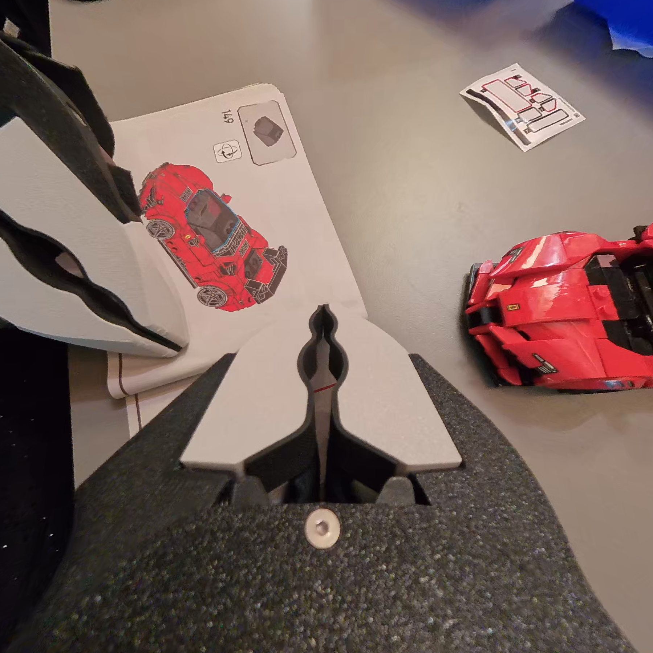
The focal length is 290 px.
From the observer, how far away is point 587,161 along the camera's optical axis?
181 millimetres

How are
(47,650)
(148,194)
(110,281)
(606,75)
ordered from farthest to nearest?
(606,75) → (148,194) → (110,281) → (47,650)

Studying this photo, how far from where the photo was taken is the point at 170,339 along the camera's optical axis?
13.4 cm

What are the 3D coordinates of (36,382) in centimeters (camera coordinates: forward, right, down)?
(14.9, -14.7, 2.9)

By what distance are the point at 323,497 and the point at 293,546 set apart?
0.284ft

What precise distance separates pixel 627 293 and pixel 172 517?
0.180 m

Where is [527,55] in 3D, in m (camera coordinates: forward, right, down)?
(0.214, 0.147, -0.198)

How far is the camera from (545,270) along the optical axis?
130 millimetres

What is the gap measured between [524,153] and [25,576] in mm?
334

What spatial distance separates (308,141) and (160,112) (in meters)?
0.109

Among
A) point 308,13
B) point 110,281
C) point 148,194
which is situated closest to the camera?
point 110,281

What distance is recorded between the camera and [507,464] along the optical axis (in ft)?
0.211

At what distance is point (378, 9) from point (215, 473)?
0.343 metres

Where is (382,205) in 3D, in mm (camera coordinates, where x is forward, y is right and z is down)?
(176, 33, -72)

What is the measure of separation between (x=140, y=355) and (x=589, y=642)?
156 millimetres

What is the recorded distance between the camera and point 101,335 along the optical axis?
0.390ft

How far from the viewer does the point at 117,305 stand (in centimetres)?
12.8

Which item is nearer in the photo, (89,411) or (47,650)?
(47,650)

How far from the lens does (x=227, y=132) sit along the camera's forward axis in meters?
0.195

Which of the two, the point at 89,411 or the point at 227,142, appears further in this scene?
the point at 227,142

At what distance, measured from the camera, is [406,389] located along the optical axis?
0.083 m

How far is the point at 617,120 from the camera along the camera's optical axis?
191 millimetres

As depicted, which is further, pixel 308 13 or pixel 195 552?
pixel 308 13
